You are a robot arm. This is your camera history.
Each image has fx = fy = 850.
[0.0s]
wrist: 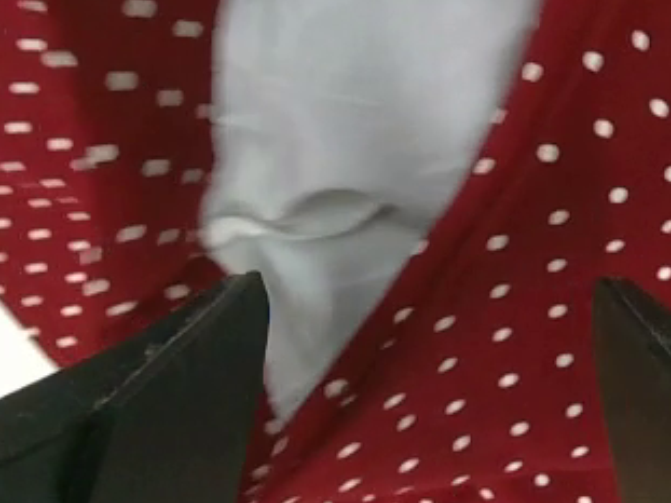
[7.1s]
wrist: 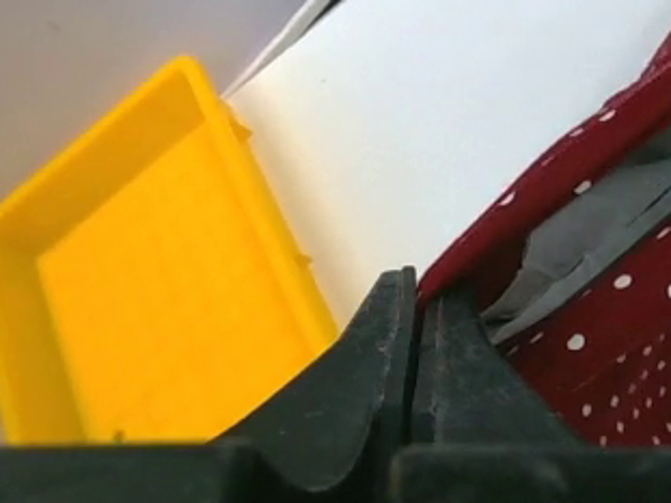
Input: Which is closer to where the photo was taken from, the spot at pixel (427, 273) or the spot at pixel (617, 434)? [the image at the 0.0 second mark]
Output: That's the spot at pixel (617, 434).
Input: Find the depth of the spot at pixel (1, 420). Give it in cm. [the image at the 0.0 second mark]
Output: Around 9.1 centimetres.
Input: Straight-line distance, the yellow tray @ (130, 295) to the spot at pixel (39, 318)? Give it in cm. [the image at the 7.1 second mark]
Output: Somewhere around 8.2 centimetres.
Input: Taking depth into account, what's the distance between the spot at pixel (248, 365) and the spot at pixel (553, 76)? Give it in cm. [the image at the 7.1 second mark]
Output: Just about 29.3 centimetres.
